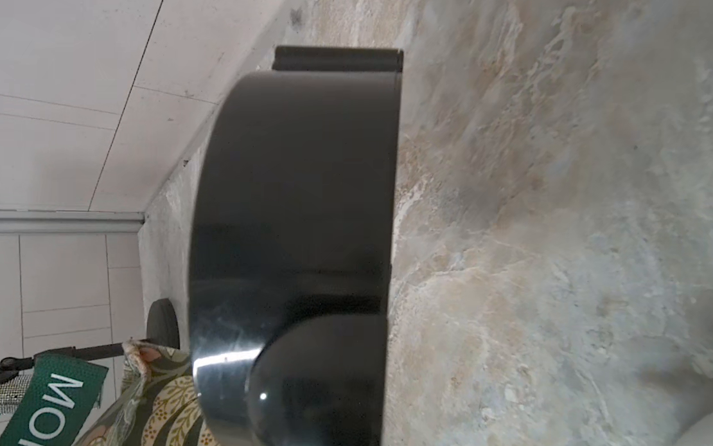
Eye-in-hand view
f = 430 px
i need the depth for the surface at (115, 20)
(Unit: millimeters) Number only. 374
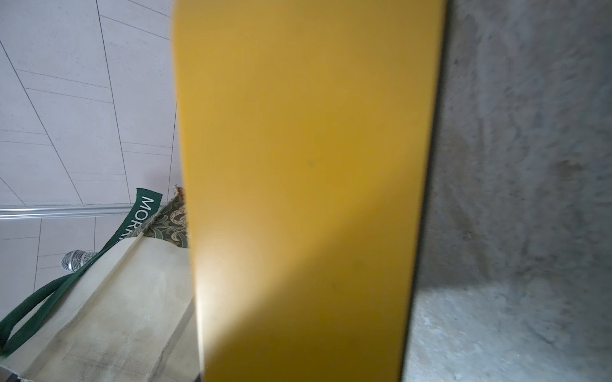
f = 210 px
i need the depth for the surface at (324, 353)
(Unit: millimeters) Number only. 62
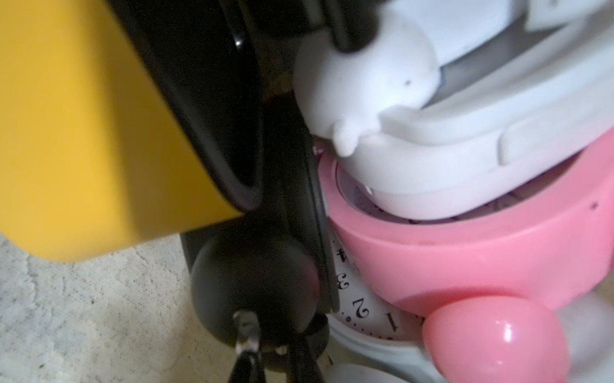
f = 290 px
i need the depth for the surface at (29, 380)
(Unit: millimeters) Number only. 124
